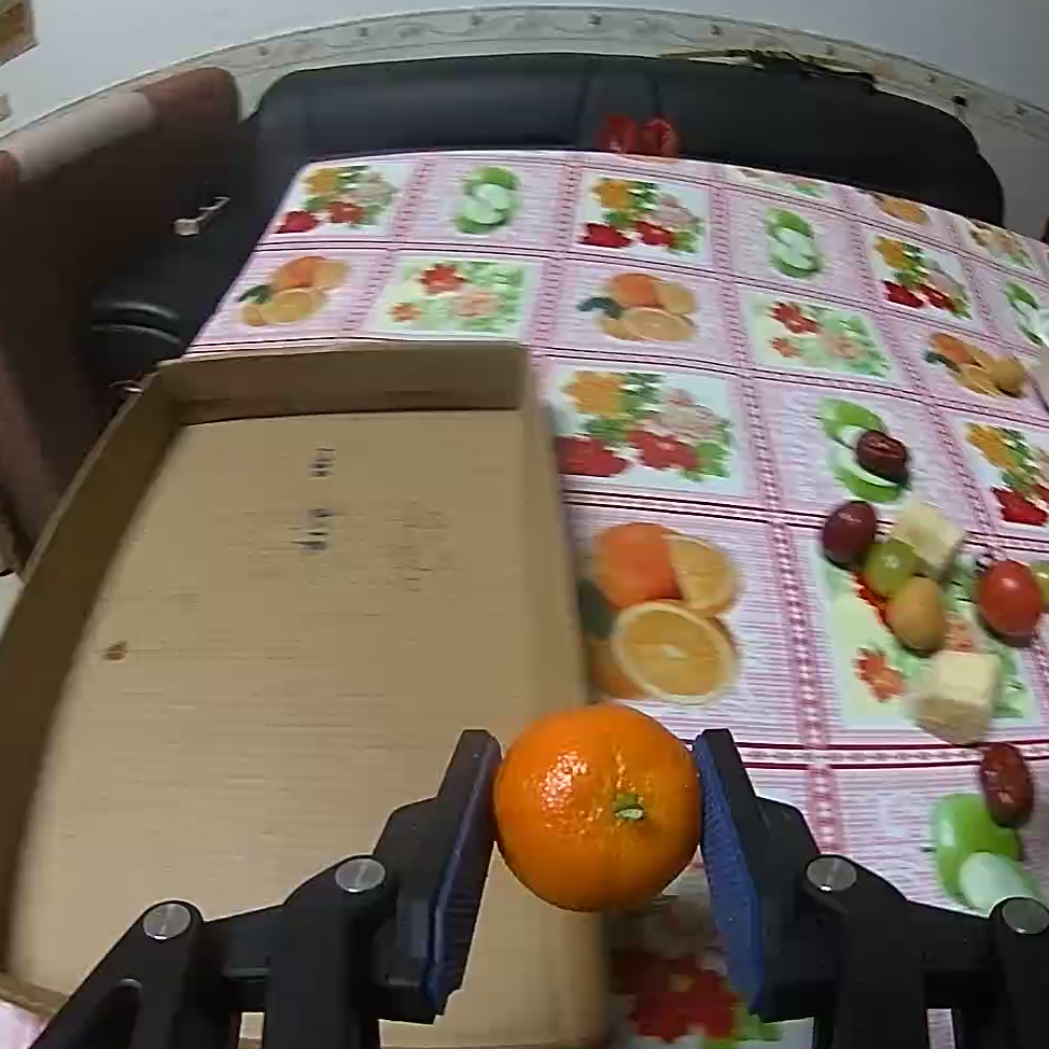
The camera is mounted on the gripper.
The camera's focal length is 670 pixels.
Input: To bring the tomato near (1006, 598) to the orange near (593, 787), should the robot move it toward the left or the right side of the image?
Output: Left
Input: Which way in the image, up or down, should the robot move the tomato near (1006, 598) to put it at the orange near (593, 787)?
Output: Down
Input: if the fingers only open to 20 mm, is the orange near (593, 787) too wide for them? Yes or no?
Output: Yes
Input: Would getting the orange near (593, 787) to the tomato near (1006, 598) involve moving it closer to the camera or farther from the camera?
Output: Farther
